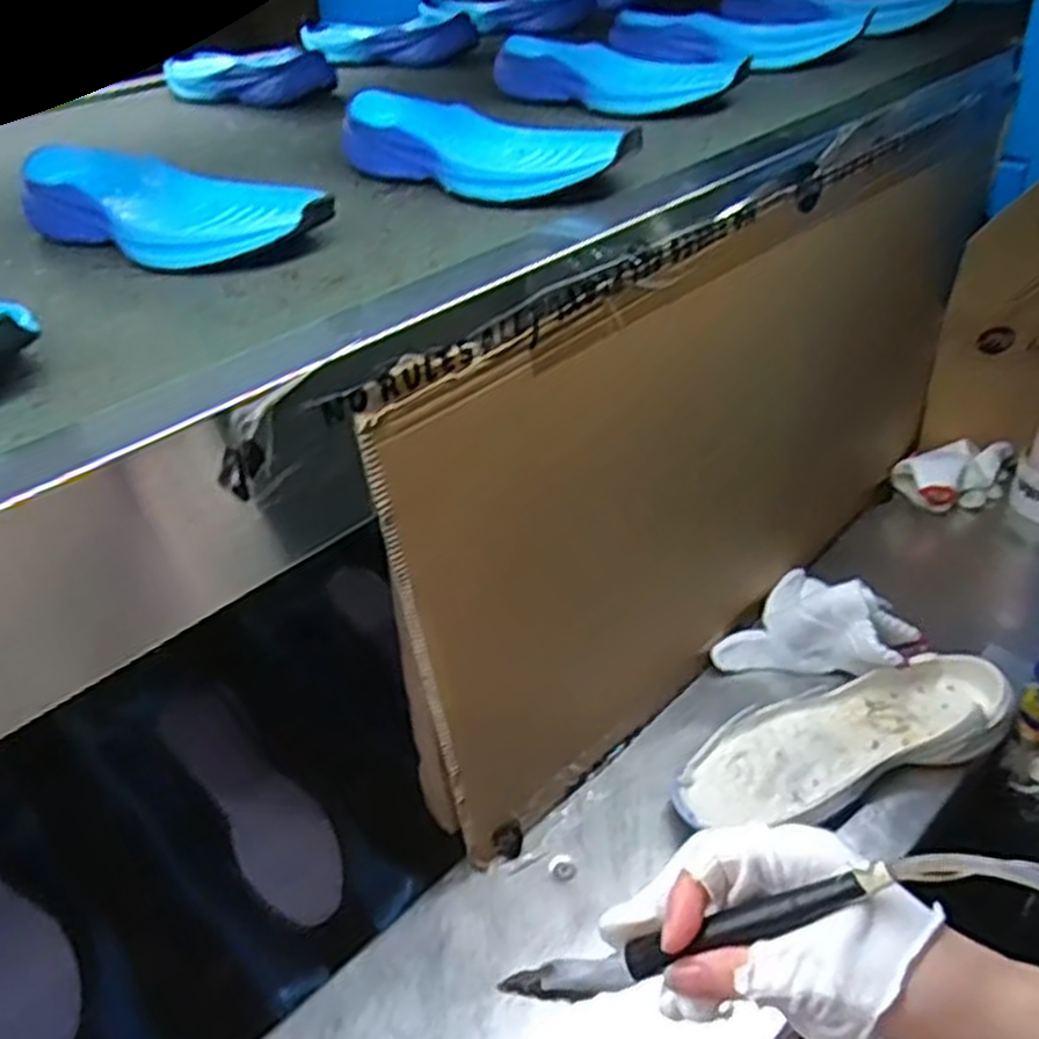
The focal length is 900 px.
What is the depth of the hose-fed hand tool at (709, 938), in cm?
36.0
